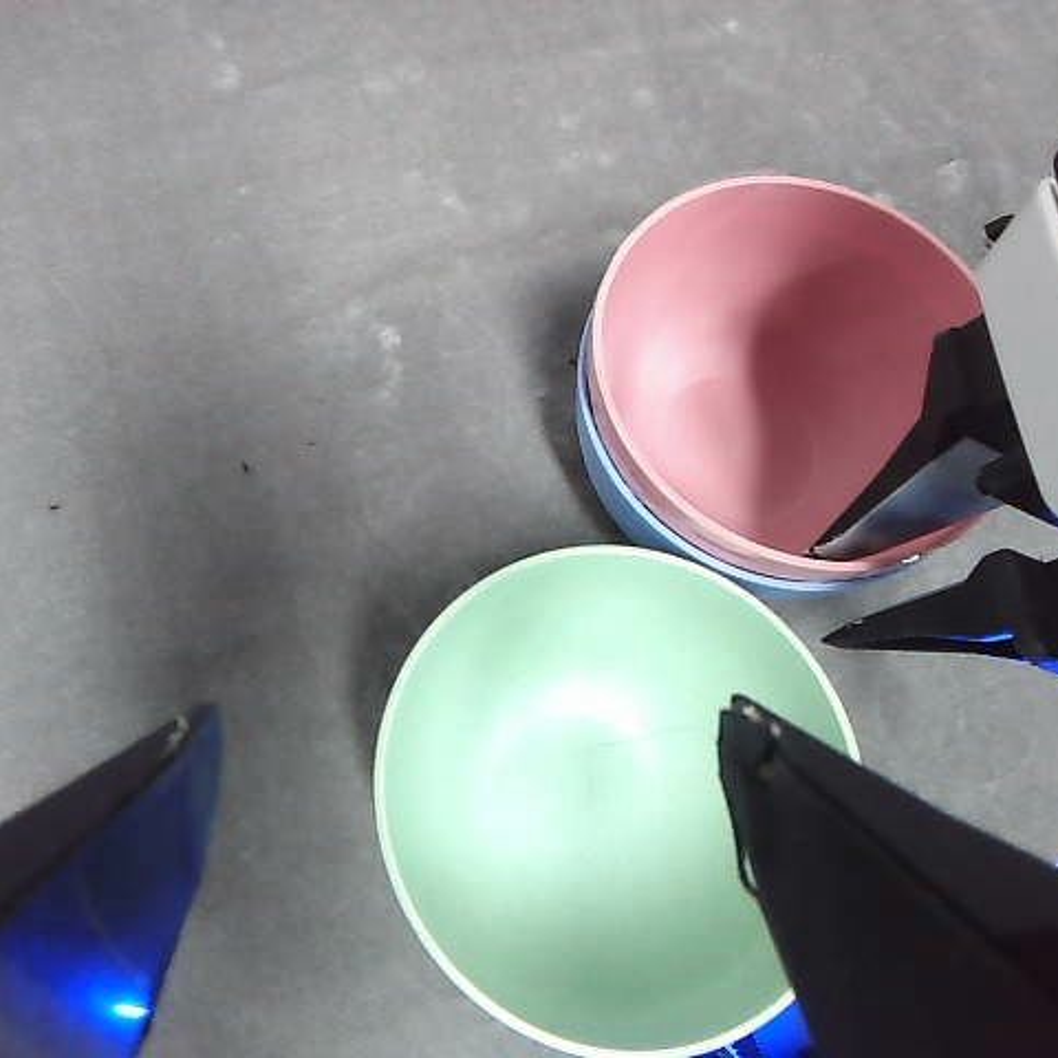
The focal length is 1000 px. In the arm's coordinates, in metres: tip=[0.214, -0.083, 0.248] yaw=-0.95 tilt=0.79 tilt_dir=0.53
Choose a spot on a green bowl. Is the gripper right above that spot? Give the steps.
Green bowl: at (556, 825)
Where the gripper would land: (424, 871)
Error right in the picture: about 0.049 m
Error up in the picture: about 0.022 m
Picture right, in the arm's axes = (cos(yaw), sin(yaw)) = (cos(-0.95), sin(-0.95)) = (0.582, -0.813)
Picture up, in the arm's axes = (-sin(yaw), cos(yaw)) = (0.813, 0.582)
Move = error right * picture right + error up * picture up = 0.049 * (0.582, -0.813) + 0.022 * (0.813, 0.582) = (0.046, -0.027) m
Goal = tip + move = (0.214, -0.083) + (0.046, -0.027) = (0.260, -0.110) m
Distance to move = sqrt(0.046^2 + (-0.027)^2) = 0.053 m
Lined up (within 0.02 m)? 0.053 >= 0.02, so no
